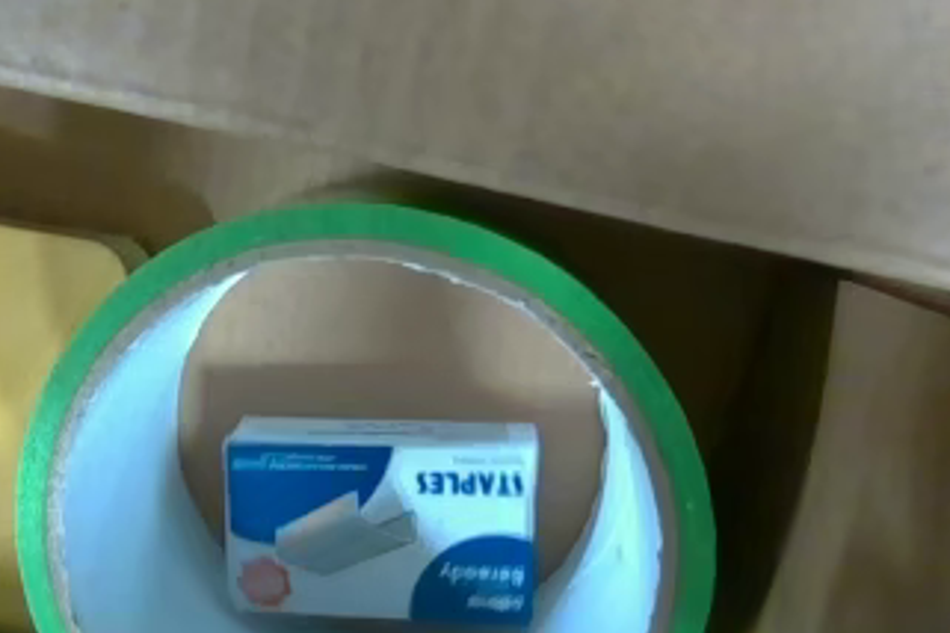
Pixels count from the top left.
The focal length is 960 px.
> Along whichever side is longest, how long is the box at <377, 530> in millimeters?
About 50 millimetres
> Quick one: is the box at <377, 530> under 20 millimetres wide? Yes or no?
No
